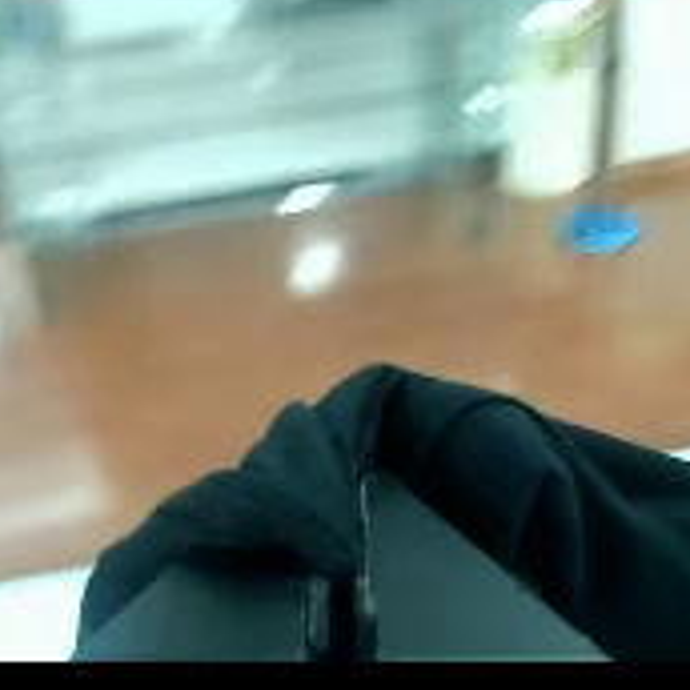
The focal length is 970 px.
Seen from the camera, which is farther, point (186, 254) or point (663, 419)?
point (186, 254)

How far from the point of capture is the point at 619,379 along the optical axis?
44.92 inches

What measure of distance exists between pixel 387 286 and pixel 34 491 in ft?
1.791

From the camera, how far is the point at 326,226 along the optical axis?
148.9 centimetres

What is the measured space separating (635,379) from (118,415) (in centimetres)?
61.5

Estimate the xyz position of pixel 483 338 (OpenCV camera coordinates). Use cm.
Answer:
(17.6, -0.8, 122.3)

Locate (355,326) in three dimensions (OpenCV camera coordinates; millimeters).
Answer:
(13, -24, 1264)

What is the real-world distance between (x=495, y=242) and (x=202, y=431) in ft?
1.806

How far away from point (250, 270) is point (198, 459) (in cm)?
39.9

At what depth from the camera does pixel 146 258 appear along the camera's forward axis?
4.741ft

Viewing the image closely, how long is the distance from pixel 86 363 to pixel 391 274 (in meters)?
0.434

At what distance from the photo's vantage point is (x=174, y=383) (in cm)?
119.4

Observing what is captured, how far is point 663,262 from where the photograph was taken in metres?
1.340

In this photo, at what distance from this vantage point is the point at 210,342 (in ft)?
4.125

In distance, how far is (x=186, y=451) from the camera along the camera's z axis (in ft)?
3.575

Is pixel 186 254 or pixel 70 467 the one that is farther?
pixel 186 254

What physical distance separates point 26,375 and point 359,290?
1.486 feet

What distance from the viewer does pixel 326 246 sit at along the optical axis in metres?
1.438

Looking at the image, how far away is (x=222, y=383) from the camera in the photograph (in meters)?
1.187

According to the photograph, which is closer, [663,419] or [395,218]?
[663,419]

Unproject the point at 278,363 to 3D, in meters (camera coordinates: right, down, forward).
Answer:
(-0.083, 0.023, 1.211)
